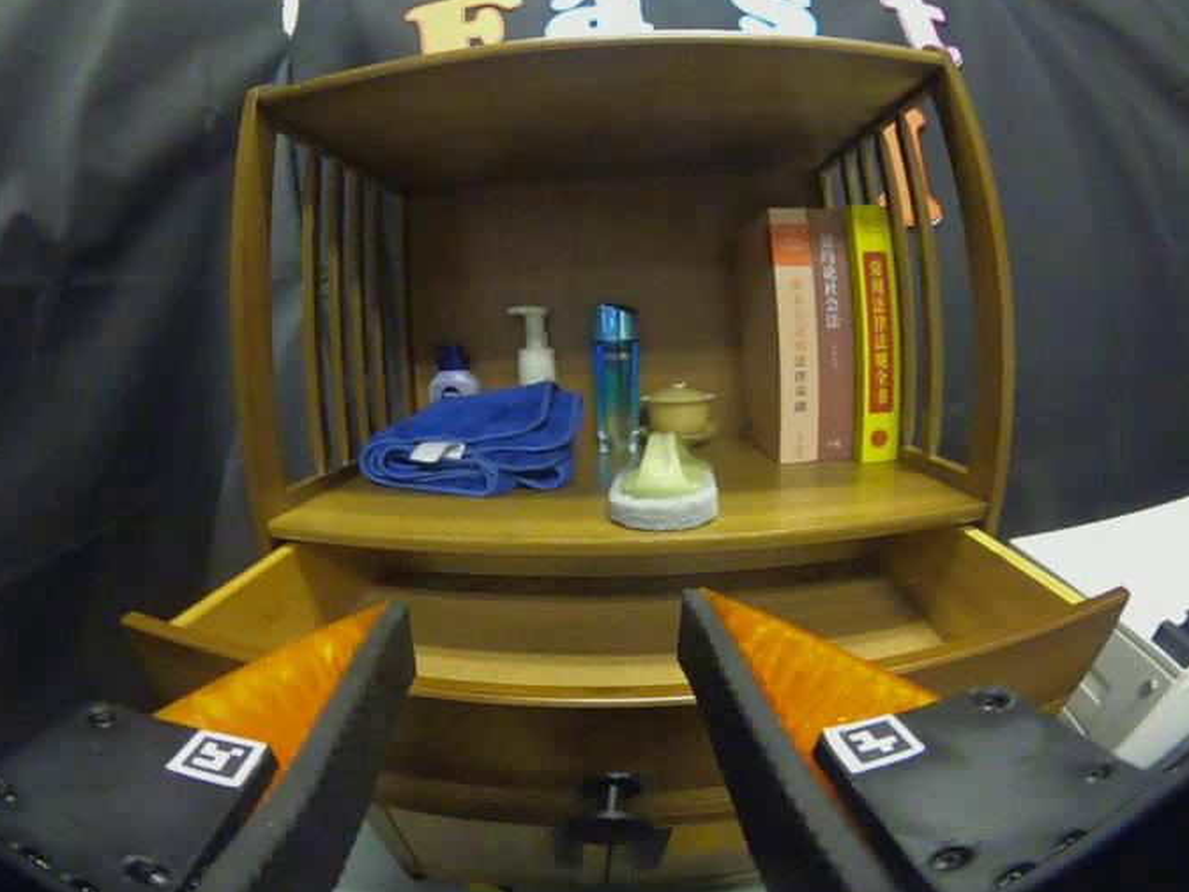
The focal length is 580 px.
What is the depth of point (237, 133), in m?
0.999
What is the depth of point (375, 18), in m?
1.114
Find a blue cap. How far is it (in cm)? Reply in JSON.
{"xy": [617, 318], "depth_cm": 67.1}
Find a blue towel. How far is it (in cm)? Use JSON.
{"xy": [514, 424], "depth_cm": 52.8}
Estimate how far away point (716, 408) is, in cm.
72.6
